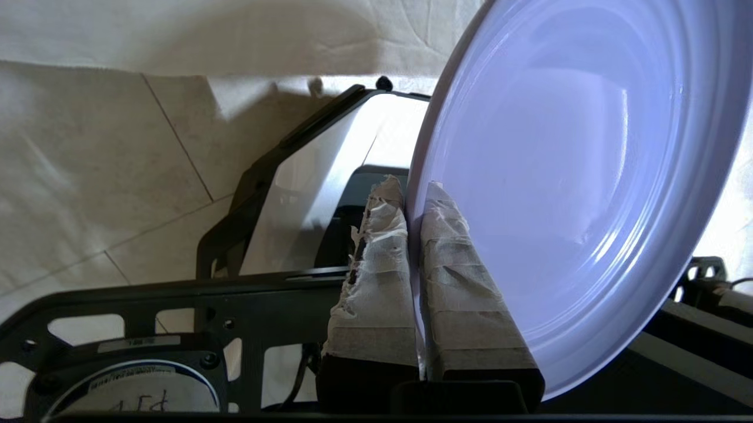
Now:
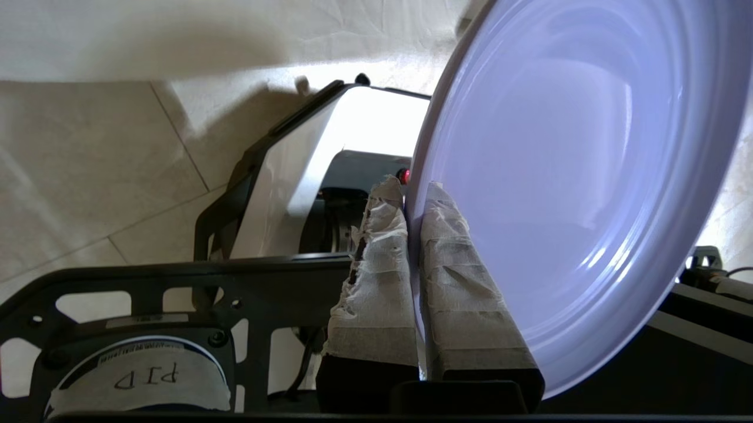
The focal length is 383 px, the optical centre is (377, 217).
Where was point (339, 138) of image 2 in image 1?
[360, 149]
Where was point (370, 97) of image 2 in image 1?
[394, 104]
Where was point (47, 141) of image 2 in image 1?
[36, 148]
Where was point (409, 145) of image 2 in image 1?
hidden
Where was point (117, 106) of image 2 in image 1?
[113, 109]
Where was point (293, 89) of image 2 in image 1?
[305, 91]
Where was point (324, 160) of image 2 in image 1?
[343, 173]
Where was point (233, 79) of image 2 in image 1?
[240, 79]
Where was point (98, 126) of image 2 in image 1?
[92, 132]
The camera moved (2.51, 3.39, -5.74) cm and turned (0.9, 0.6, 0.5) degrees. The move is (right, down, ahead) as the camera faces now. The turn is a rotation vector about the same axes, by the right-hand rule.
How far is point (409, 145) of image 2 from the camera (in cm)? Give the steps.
In image 1: hidden, so can't triangulate
Estimated depth ≈ 56.9 cm
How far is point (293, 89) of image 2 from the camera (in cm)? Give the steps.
In image 1: (305, 91)
Lens distortion: small
Corrected for the turn = (305, 91) rotated by (-0.9, -0.6, -0.5) degrees = (300, 98)
Disparity in y = 98 - 89 = 9 px, too small to triangulate
Estimated depth ≈ 69.3 cm
